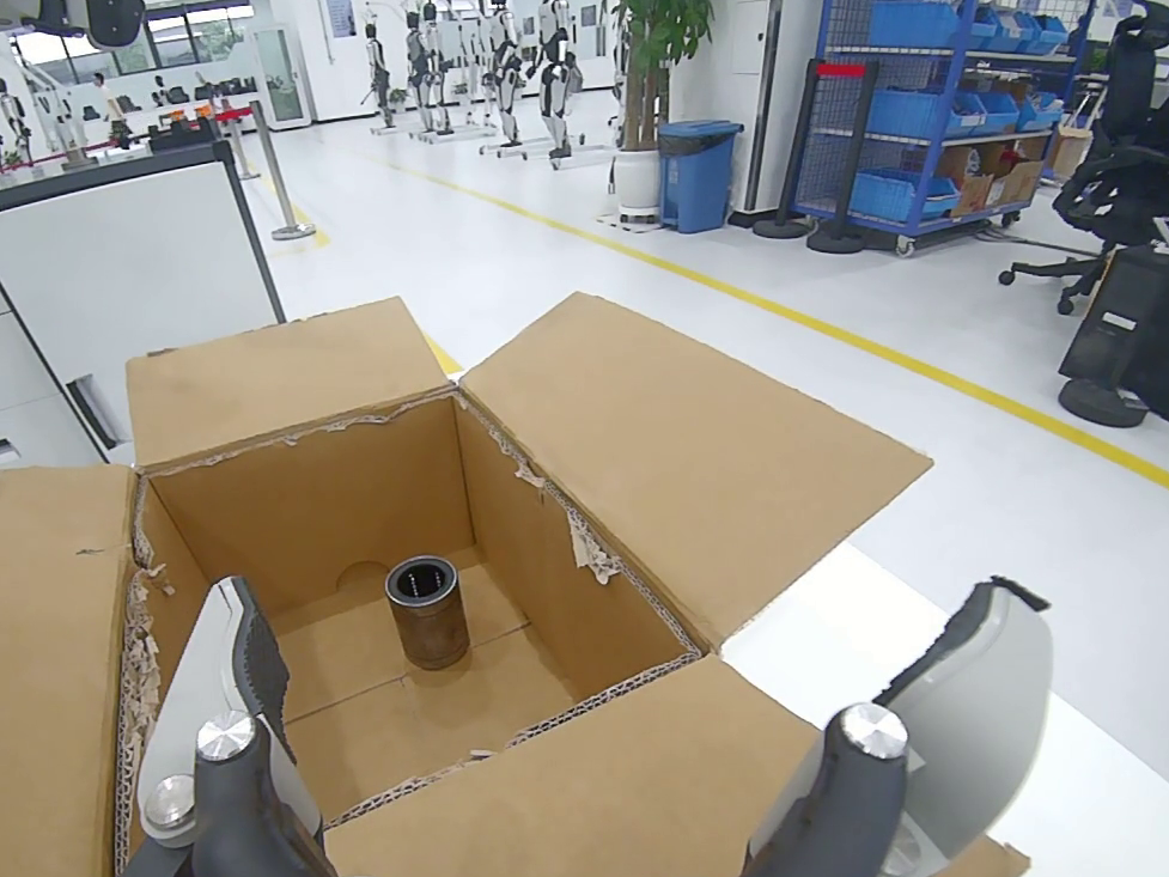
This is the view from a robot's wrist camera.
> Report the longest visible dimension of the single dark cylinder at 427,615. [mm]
85
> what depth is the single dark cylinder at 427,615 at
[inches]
15.8
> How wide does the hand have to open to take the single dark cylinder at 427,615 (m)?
0.047
